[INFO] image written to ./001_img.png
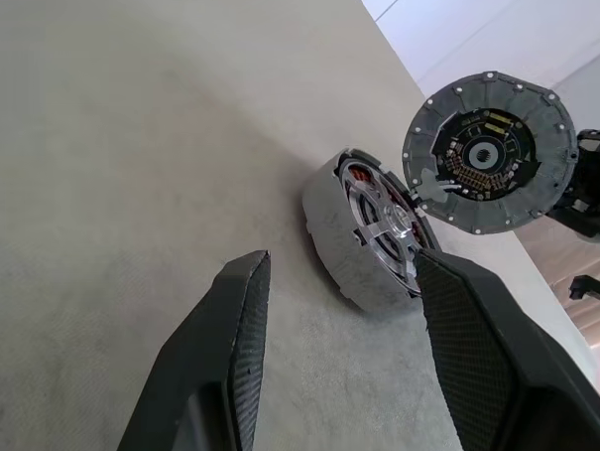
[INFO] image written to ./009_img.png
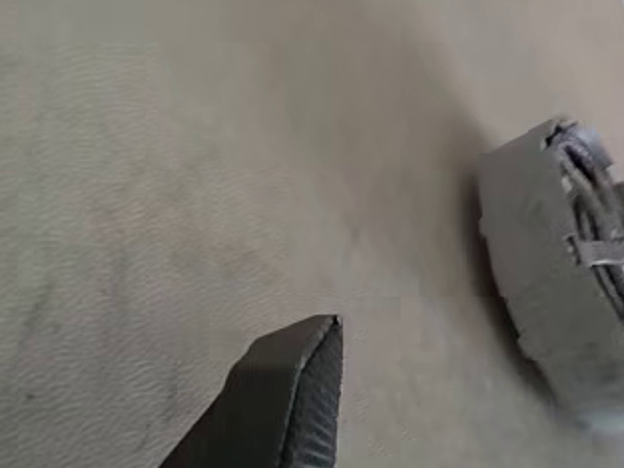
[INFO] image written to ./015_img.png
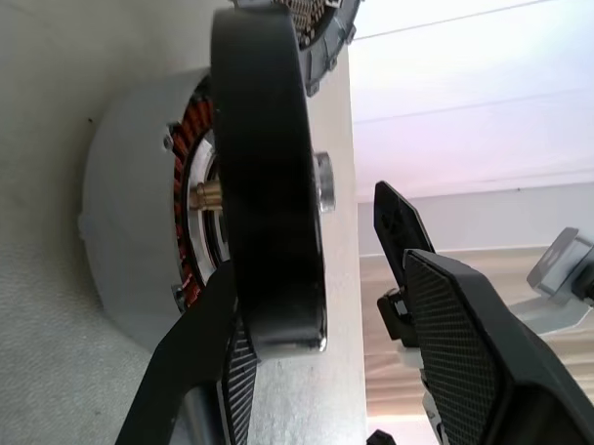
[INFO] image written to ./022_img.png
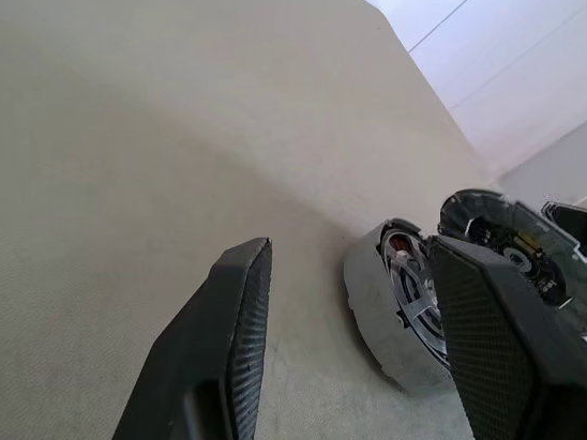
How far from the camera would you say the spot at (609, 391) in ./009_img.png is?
In camera coordinates, the spot at (609, 391) in ./009_img.png has a depth of 211 mm.
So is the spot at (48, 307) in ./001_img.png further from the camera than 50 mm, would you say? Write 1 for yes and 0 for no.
1
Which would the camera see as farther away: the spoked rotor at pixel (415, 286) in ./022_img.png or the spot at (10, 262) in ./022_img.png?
As for the spoked rotor at pixel (415, 286) in ./022_img.png and the spot at (10, 262) in ./022_img.png, the farther away is the spoked rotor at pixel (415, 286) in ./022_img.png.
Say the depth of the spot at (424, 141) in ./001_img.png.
Along the camera's viewing axis, the spot at (424, 141) in ./001_img.png is 239 mm out.
